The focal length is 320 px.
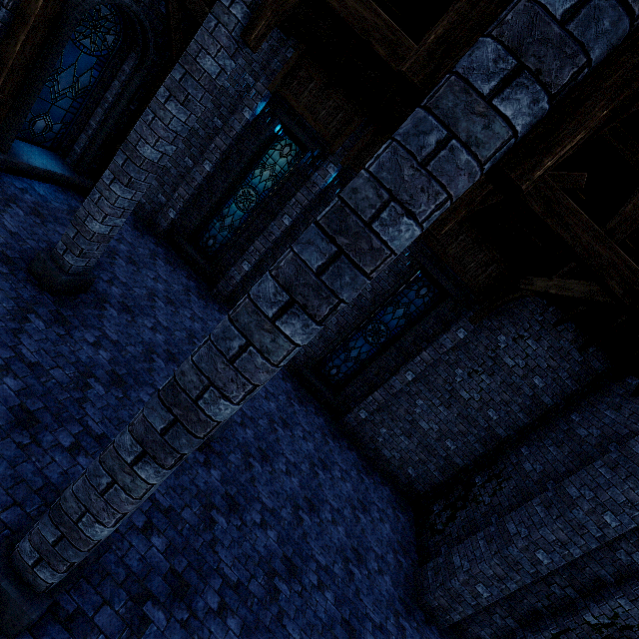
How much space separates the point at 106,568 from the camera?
3.79 metres

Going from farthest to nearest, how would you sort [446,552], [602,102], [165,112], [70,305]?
1. [446,552]
2. [70,305]
3. [165,112]
4. [602,102]

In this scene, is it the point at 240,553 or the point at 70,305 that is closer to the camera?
the point at 240,553

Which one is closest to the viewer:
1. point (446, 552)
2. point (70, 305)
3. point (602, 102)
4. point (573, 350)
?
point (602, 102)

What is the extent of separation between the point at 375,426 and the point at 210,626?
694 cm

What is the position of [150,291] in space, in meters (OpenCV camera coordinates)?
(-4.41, -0.74, 8.32)

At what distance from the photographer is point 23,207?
7.10 meters

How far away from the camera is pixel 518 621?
714 centimetres

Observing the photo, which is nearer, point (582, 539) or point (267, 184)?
point (582, 539)

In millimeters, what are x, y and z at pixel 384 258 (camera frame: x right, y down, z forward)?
(377, -354, 1840)

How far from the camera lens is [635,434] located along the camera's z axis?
6.85 m

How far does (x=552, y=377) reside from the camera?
29.3ft

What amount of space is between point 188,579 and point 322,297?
473cm

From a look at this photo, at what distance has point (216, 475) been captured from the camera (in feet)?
19.0

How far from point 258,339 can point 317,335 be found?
8350 mm

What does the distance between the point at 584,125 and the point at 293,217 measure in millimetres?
8567

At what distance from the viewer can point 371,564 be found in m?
7.12

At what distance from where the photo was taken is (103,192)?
17.9 ft

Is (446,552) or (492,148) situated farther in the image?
(446,552)

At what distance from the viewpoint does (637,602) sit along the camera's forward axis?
625 cm

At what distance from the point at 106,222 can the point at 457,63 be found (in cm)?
602

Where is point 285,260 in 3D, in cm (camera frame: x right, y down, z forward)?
(-21, -36, 194)

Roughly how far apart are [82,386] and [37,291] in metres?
2.17
